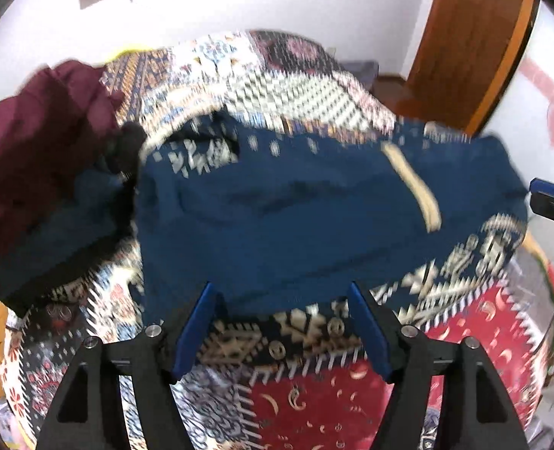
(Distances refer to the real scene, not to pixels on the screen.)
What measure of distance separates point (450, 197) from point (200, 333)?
232mm

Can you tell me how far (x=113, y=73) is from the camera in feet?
1.078

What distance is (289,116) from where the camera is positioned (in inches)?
12.18

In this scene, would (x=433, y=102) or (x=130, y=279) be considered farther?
(x=433, y=102)

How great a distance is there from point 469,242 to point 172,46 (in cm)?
65.1

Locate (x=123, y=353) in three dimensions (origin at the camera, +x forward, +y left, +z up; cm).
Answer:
(6.1, 5.6, -4.6)

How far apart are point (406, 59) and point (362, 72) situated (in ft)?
2.806

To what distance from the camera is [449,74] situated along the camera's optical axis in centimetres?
112.8

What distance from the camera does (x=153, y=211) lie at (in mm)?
154

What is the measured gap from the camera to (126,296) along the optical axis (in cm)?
15.4

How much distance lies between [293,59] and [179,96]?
0.286 metres

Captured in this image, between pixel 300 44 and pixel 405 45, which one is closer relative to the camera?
pixel 300 44

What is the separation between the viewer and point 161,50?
0.387 metres

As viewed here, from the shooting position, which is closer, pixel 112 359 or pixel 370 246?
pixel 112 359

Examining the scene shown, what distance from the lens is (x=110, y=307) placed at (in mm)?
147

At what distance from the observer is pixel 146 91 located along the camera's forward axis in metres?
0.333

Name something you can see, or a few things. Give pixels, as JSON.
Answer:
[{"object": "dark blue garment", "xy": [300, 223]}, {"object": "maroon garment", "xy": [42, 132]}, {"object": "wooden door", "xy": [472, 56]}, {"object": "patterned bedspread", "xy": [308, 398]}]

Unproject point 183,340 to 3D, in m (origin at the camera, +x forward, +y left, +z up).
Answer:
(0.071, 0.033, -0.041)
